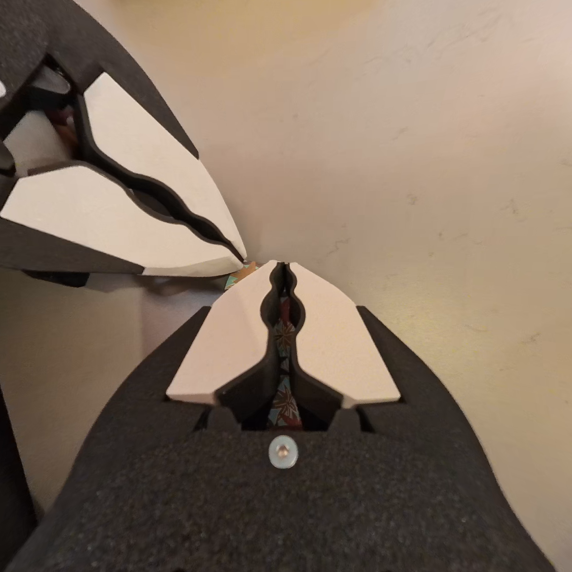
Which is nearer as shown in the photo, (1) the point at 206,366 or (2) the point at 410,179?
(1) the point at 206,366

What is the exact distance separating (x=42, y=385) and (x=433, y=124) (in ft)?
0.958

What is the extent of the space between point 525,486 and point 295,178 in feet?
0.679

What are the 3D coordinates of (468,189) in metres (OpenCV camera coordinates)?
(0.111, -0.058, 0.146)

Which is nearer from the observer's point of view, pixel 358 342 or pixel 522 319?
pixel 358 342

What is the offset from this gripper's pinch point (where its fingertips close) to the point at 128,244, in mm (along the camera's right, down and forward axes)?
(-61, -6, -50)

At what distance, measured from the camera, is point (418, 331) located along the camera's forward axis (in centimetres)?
13.5

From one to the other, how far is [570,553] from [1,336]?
0.332m

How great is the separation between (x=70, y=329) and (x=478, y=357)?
24.1 centimetres

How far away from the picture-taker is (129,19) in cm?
18.3

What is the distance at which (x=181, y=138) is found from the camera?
0.348 ft

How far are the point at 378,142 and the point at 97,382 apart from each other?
229 millimetres

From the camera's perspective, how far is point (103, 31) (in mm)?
85

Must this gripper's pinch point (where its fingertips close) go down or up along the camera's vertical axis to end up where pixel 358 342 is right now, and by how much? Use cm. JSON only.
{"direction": "down", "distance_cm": 2.9}

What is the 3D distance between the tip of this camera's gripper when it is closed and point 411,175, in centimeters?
9.9

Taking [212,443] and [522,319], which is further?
[522,319]

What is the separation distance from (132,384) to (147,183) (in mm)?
79

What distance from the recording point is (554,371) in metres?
0.127

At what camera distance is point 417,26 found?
165 millimetres

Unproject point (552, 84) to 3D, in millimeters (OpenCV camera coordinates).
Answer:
(168, -127, 151)

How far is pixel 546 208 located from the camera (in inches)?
5.52

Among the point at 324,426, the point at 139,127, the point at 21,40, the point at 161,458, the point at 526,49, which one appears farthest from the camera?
the point at 526,49

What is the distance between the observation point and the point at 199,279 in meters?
0.149

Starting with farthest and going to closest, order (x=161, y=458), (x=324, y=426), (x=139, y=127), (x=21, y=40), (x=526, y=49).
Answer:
1. (x=526, y=49)
2. (x=324, y=426)
3. (x=139, y=127)
4. (x=21, y=40)
5. (x=161, y=458)

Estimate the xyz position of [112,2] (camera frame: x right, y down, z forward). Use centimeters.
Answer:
(-13.5, -22.1, 18.7)

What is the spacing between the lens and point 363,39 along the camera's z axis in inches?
6.56

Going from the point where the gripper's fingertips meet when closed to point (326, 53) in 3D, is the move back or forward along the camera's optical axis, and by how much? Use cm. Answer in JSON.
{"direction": "forward", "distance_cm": 2.4}
